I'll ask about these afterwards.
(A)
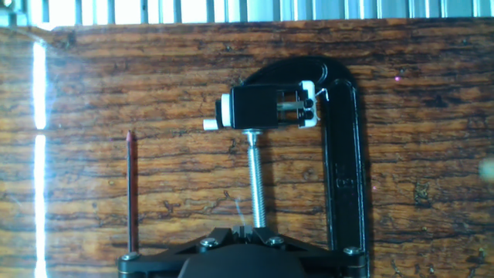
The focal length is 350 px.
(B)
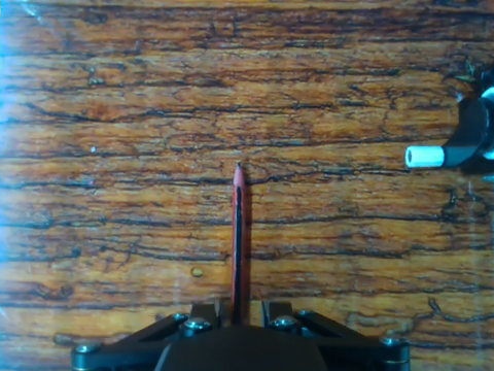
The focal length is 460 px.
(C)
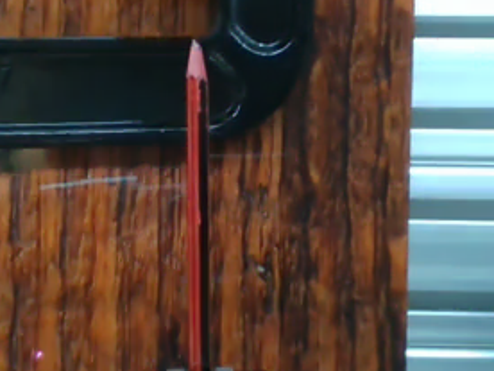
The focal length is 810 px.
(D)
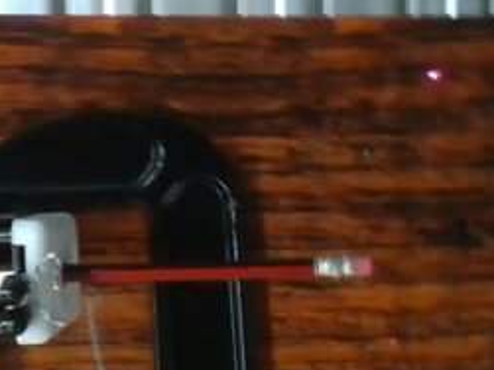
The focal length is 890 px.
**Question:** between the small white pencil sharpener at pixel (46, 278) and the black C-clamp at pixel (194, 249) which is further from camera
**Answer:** the black C-clamp

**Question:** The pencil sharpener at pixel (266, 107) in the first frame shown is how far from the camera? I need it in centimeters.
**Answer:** about 33.7 cm

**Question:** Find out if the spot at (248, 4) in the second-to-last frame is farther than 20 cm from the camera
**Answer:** yes

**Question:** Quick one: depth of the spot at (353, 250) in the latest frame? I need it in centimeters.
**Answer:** about 42.1 cm

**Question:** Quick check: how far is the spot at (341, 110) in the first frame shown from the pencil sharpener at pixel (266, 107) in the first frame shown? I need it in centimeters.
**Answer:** about 11.6 cm

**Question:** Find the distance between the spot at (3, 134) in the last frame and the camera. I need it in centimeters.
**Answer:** about 39.9 cm

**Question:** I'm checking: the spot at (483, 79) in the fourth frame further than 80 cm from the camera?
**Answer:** no

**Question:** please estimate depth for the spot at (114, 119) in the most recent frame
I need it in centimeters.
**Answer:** about 39.4 cm

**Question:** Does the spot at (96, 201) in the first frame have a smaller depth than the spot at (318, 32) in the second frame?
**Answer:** no

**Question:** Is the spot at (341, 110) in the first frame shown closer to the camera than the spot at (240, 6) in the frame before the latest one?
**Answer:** no

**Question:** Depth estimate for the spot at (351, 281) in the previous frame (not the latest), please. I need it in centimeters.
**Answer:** about 35.7 cm

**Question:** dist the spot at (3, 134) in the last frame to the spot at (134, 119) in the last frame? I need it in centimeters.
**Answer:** about 6.2 cm

